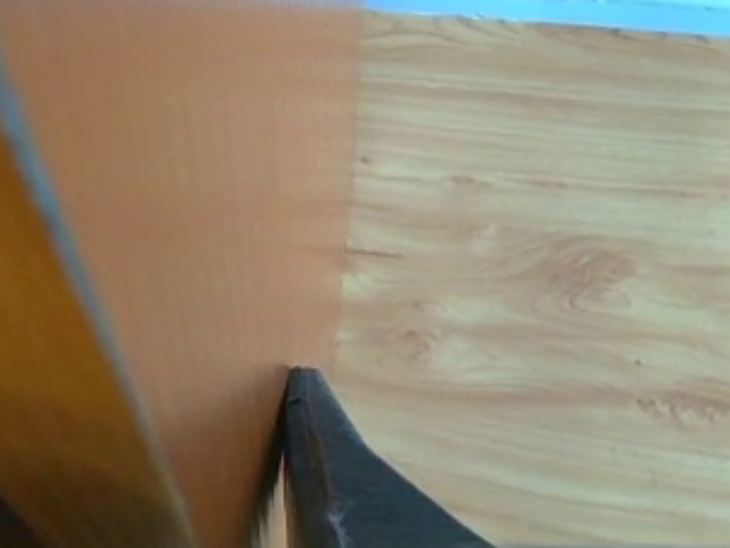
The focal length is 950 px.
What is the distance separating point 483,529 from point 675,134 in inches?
8.26

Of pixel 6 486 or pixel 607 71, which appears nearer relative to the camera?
pixel 6 486

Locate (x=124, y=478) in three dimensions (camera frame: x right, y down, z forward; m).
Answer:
(-0.018, 0.015, 0.068)

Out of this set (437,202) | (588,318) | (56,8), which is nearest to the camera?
(56,8)

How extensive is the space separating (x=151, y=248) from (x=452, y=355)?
33.0cm

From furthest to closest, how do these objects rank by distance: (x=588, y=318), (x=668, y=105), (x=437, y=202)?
1. (x=668, y=105)
2. (x=437, y=202)
3. (x=588, y=318)

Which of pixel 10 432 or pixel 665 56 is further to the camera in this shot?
pixel 665 56

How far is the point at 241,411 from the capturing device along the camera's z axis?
0.099 metres

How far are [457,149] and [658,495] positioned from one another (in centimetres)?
17.2

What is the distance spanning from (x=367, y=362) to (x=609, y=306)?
4.05 inches

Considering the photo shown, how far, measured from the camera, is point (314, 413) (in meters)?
0.120

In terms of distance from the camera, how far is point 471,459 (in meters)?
0.361

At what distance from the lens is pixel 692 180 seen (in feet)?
1.422

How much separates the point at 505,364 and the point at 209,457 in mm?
307

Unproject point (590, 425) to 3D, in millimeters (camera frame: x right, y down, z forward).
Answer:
(85, 58, 371)

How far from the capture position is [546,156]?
0.437m

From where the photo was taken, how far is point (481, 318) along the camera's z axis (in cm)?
39.2

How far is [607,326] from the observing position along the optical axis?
394 millimetres

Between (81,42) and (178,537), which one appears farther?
(178,537)

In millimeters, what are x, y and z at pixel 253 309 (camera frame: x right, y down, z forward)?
(-12, 4, 102)

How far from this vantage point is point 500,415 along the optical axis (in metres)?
0.371

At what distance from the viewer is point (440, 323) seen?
1.281 feet

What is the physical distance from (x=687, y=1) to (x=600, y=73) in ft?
0.238
